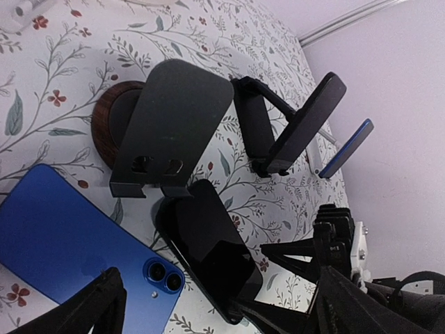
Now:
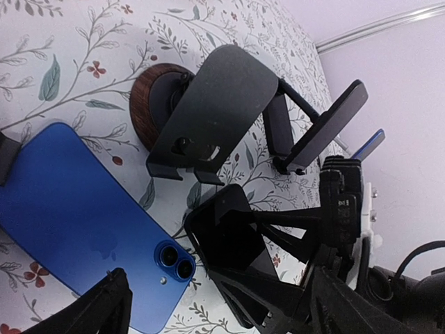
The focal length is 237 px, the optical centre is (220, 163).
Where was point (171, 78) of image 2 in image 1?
[131, 96]
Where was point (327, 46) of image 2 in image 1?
[310, 38]
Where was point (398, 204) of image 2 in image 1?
[397, 192]
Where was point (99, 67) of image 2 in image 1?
[59, 95]
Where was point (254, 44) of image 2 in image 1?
[227, 46]
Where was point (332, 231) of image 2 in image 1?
moved
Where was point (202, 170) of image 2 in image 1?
[168, 185]
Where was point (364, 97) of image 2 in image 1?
[342, 89]
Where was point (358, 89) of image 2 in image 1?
[332, 82]
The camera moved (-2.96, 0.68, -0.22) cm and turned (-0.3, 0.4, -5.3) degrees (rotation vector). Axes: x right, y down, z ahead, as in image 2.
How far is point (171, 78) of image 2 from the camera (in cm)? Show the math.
Same point in image 1: (131, 96)
Lens distortion: too large to triangulate
Estimated depth ≈ 18.5 cm
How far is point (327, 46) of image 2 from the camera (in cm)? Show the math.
Same point in image 1: (310, 38)
Lens distortion: too large to triangulate
Estimated depth ≈ 71.1 cm
